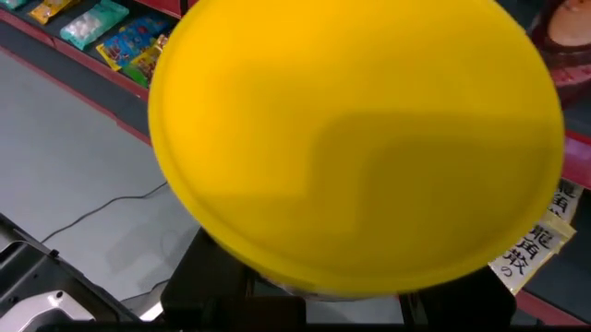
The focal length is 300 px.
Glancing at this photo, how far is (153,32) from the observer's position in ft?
3.17

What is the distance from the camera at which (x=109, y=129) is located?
141.3 centimetres

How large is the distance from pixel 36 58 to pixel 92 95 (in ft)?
1.42

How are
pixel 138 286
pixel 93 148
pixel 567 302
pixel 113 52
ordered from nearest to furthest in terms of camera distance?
pixel 567 302 < pixel 113 52 < pixel 138 286 < pixel 93 148

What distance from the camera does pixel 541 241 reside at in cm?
58.6

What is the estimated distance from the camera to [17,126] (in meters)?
1.47

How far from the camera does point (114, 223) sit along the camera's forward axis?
126.2 cm

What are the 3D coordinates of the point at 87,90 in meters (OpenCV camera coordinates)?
(-0.958, -0.353, 1.395)

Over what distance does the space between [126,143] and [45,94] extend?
57.6 cm

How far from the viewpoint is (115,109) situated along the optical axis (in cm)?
134.4

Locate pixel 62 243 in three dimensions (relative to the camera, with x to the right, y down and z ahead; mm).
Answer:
(-961, 313, 1252)

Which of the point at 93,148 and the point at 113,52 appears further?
the point at 93,148

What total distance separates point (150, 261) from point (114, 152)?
530mm

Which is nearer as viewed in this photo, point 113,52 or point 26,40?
point 113,52

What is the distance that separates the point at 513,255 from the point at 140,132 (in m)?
1.32

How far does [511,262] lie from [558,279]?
97mm

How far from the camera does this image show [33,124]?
57.65 inches

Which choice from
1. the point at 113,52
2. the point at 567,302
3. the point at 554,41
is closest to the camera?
the point at 554,41

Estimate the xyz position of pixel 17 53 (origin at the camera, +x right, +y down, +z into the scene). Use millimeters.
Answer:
(-1404, -579, 1534)

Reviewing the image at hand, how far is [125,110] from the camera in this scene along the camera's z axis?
52.58 inches

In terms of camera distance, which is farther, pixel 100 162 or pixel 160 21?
pixel 100 162

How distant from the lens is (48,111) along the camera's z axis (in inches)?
58.52

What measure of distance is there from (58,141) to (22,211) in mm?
338
